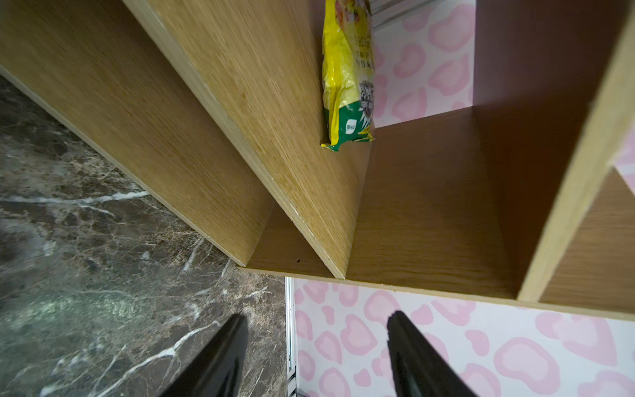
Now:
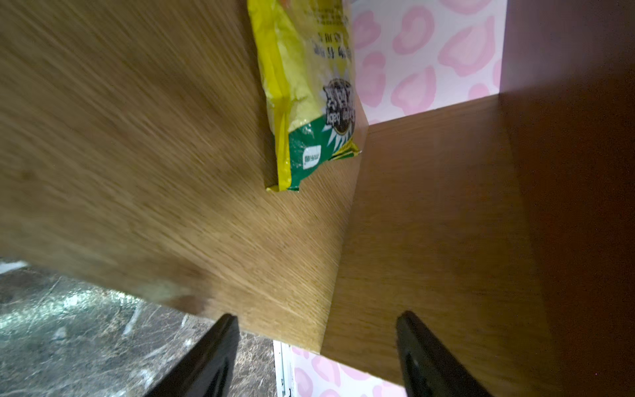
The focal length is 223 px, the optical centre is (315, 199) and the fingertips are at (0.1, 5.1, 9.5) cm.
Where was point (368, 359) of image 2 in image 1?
[382, 276]
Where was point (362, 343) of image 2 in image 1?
[378, 267]
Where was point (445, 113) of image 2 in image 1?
[433, 119]
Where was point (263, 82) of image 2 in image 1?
[324, 77]
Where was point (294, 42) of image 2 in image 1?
[347, 53]
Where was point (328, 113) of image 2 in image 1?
[361, 100]
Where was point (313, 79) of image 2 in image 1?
[355, 77]
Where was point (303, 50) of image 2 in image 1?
[352, 58]
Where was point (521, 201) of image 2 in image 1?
[486, 172]
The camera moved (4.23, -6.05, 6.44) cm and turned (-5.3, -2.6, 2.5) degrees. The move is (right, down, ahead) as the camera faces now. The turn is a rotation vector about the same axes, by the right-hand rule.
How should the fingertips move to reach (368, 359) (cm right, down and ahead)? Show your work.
In image 1: (382, 276)
Lens distortion: small
Without the rotation = (382, 276) rotated by (5.3, 2.6, -2.5) degrees = (394, 251)
Shift in y = 251 - 359 = -108 px
Pixels from centre = 251 - 199 = 52 px
Depth = (focal length * move down - pixels from centre * move ahead) / shift = (223 * (-6.05) - 52 * 6.44) / (-108) = (-1349.15 - 334.88) / (-108) = -1684.03 / (-108) = 15.6 cm
Right of the camera: about 3.7 cm
Down from the camera: about 10.4 cm
Offset = (right, down, depth) - fingertips = (3.7, 10.4, 15.6) - (0.1, 5.1, 9.5) = (3.6, 5.3, 6.1) cm
Would closing now pinch that exact spot? no
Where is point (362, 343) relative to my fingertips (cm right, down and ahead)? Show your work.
In image 1: (378, 267)
Lens distortion: small
Without the rotation = (378, 267) rotated by (5.3, 2.6, -2.5) degrees = (390, 243)
Shift in y = 243 - 343 = -100 px
Pixels from centre = 243 - 199 = 44 px
Depth = (focal length * move down - pixels from centre * move ahead) / shift = (223 * (-6.05) - 44 * 6.44) / (-100) = (-1349.15 - 283.36) / (-100) = -1632.51 / (-100) = 16.3 cm
Right of the camera: about 3.5 cm
Down from the camera: about 9.8 cm
Offset = (right, down, depth) - fingertips = (3.5, 9.8, 16.3) - (0.1, 5.1, 9.5) = (3.4, 4.7, 6.8) cm
Would closing now pinch that exact spot? no
